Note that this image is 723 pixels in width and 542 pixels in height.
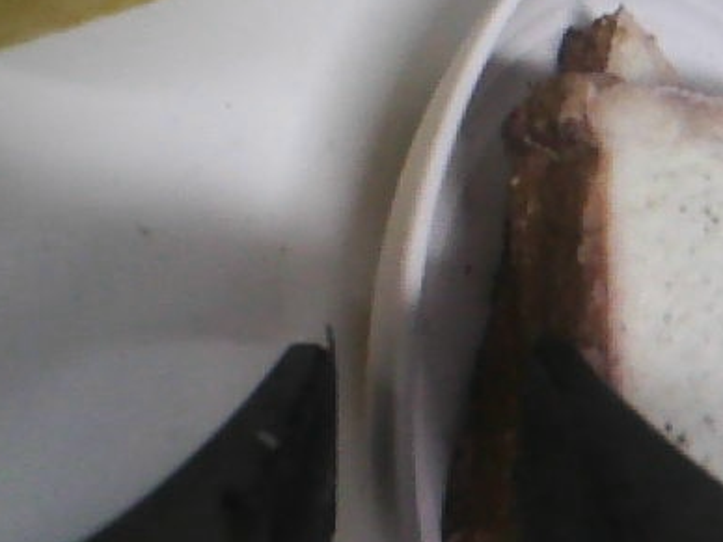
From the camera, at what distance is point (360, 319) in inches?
6.28

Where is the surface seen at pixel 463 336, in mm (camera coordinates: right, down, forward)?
(18, 12, 166)

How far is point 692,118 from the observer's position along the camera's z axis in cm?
14.2

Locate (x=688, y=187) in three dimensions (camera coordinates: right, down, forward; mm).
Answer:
(52, -13, 140)

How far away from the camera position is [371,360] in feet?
0.468

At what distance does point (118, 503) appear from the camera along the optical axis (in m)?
0.133

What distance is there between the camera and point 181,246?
13.9 cm

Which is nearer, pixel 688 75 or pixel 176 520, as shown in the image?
pixel 176 520

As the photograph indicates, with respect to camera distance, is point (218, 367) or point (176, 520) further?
point (218, 367)

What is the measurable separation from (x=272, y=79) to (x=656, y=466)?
9.0 centimetres

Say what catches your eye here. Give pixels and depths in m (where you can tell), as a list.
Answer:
- tray (109, 271): 0.132 m
- plate (427, 248)

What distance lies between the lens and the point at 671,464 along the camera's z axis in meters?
0.086

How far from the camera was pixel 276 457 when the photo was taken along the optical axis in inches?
3.57

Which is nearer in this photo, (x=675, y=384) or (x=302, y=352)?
(x=302, y=352)

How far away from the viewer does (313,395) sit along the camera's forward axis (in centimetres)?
10.9

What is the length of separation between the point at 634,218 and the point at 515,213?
0.019 metres

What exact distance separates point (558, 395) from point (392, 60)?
0.082m

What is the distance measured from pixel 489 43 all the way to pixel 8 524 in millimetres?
97
